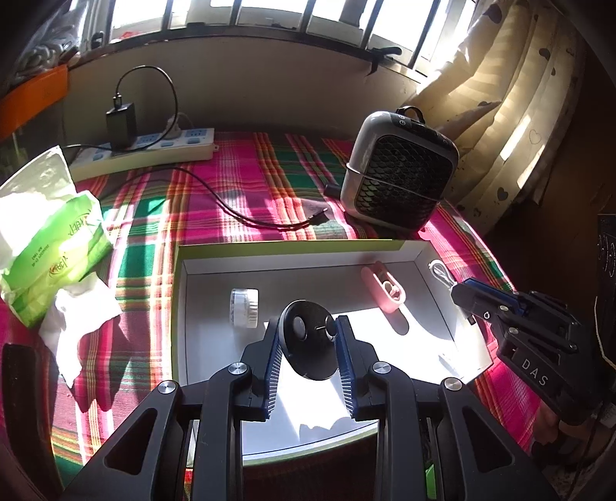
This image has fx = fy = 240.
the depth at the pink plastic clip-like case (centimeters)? 19.8
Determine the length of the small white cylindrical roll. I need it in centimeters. 2.7
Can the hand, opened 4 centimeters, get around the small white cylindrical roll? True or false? true
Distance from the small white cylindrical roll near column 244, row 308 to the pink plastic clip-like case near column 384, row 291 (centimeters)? 11.9
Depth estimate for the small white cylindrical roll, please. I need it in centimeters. 14.9
